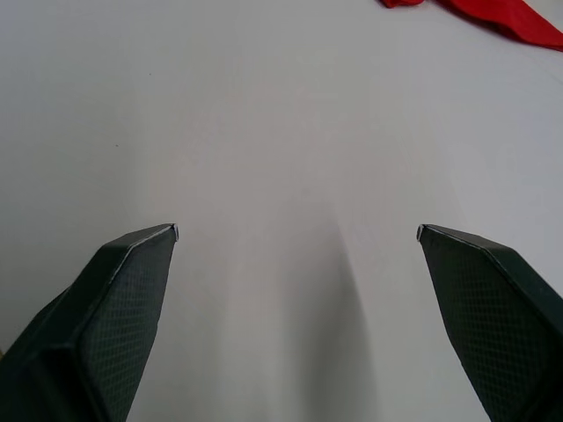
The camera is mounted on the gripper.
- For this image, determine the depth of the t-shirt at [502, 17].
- about 276 millimeters
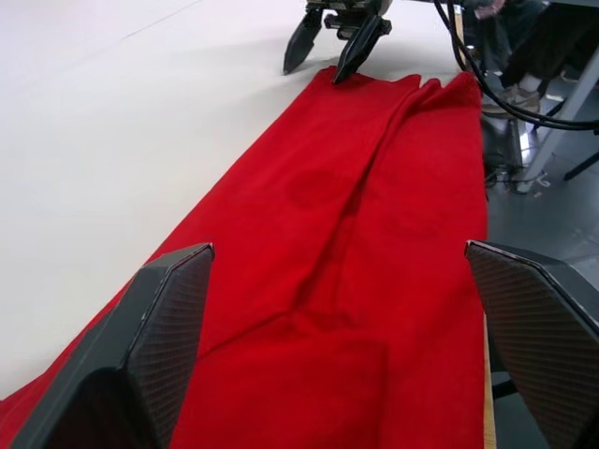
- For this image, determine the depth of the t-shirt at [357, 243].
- about 193 millimeters
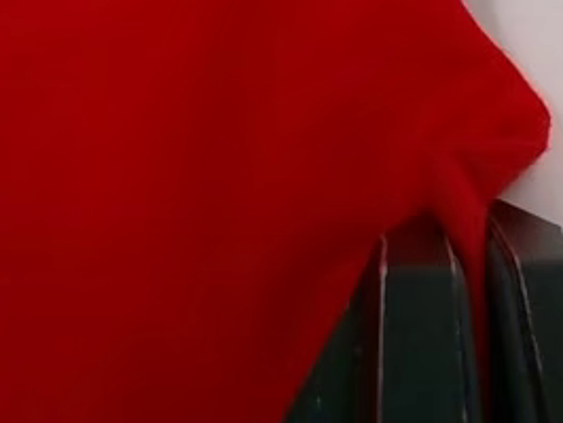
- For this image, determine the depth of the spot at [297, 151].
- about 101 millimeters
